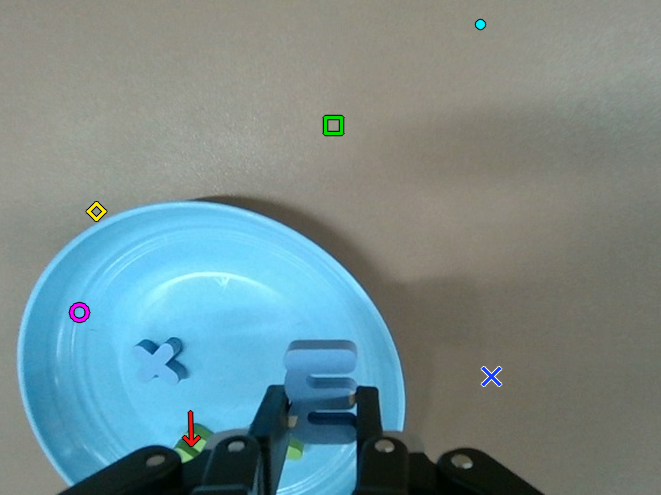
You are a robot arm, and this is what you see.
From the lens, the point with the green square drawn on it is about 217 millimeters away.
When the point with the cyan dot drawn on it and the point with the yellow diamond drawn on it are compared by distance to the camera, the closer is the point with the cyan dot drawn on it.
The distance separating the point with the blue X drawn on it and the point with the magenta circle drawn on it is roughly 222 millimeters.
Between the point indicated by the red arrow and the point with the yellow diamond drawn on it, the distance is 138 millimeters.
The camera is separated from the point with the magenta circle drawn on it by 244 millimeters.
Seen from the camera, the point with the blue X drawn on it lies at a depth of 233 millimeters.
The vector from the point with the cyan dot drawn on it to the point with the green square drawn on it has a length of 80 millimeters.
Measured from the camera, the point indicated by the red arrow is 252 millimeters away.
